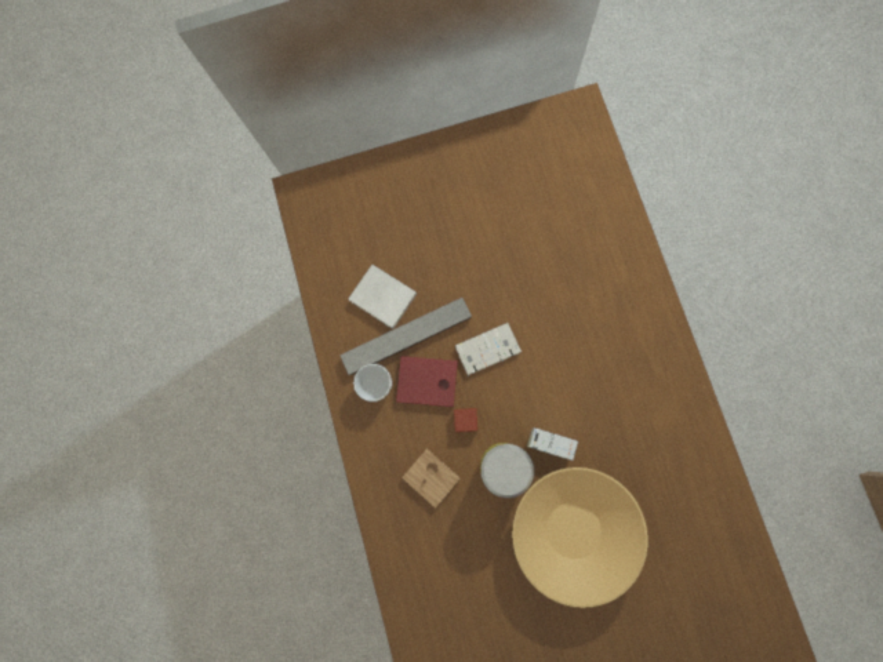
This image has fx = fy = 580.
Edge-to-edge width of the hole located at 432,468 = 0.02 metres
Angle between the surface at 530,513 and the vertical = 47°
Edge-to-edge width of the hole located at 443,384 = 0.02 metres
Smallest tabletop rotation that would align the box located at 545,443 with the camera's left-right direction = 17°
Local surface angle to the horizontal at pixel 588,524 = 0°
